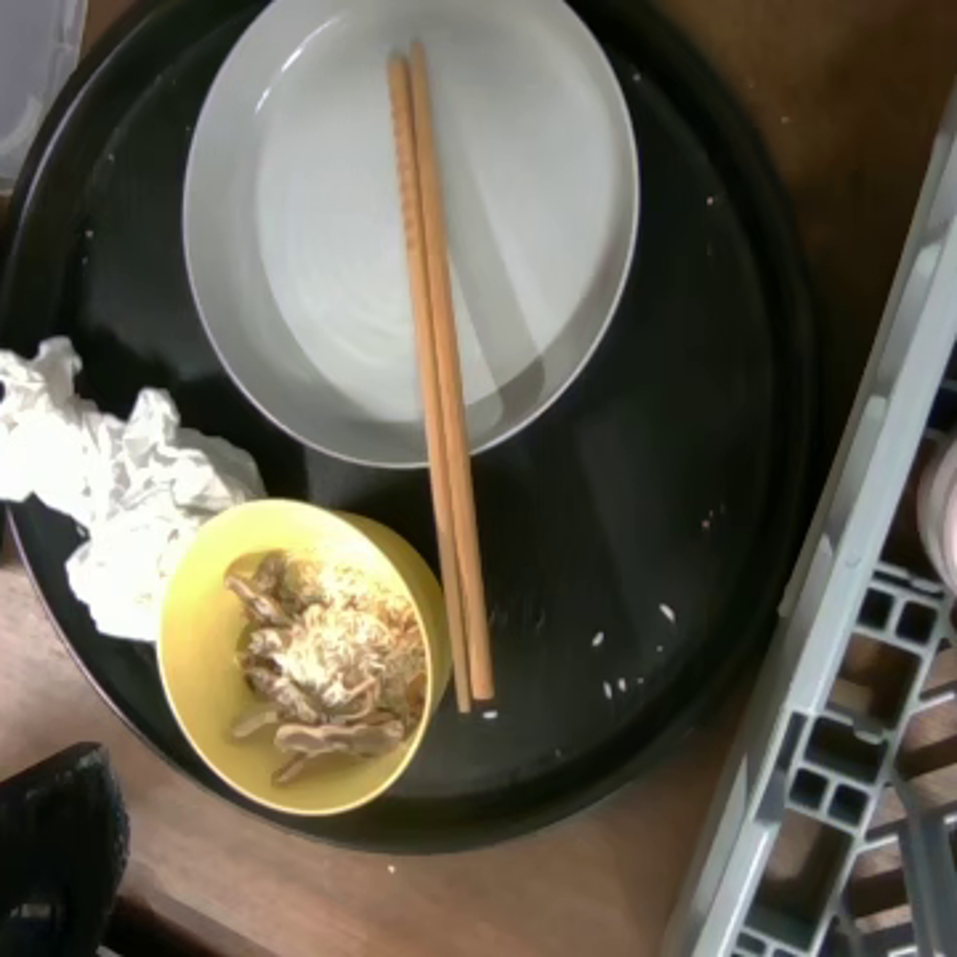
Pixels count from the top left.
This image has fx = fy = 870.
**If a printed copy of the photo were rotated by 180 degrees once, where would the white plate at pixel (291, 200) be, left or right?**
right

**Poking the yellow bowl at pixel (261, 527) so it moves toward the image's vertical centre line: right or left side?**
left

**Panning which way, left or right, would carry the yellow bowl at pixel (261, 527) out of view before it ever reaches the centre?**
right

